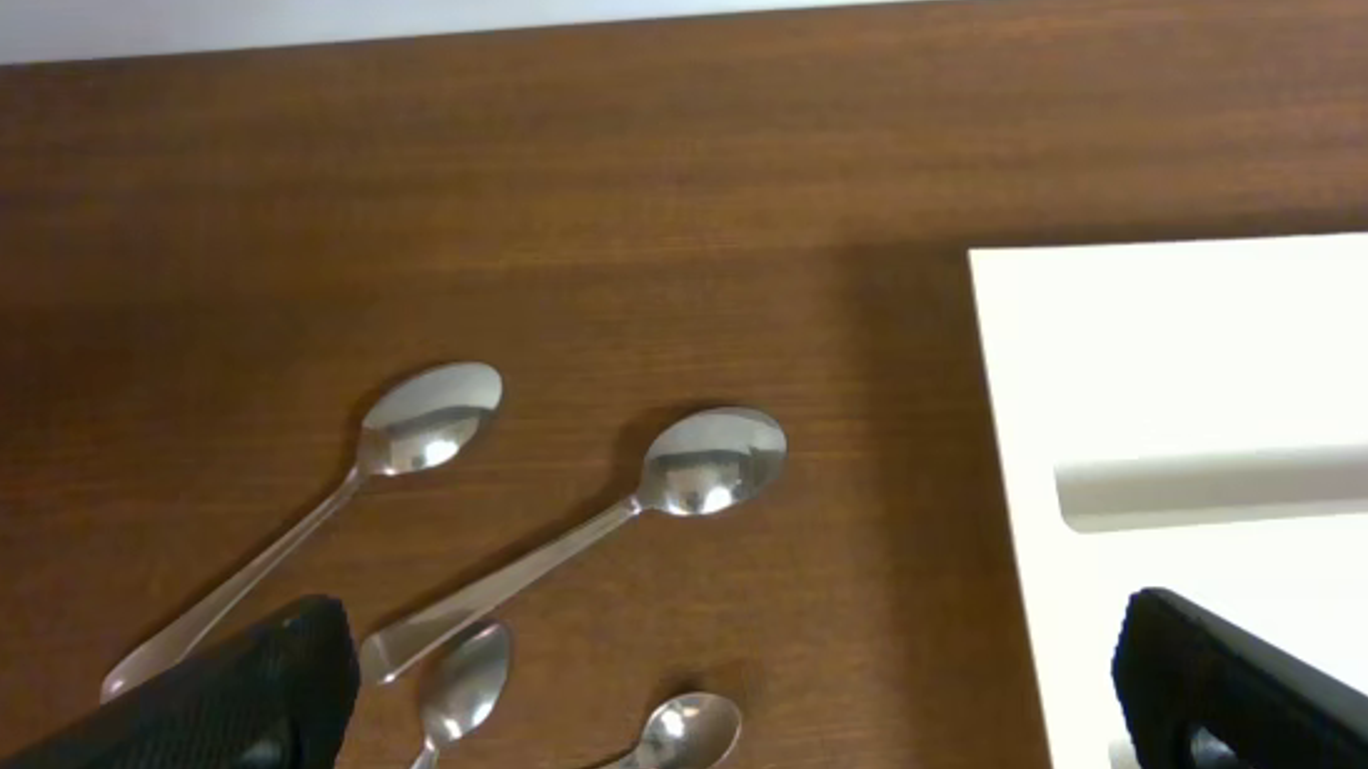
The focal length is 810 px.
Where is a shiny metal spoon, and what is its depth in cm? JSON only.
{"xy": [465, 685], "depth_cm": 30.4}
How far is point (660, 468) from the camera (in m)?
0.33
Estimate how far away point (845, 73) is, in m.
0.42
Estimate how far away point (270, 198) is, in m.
0.40
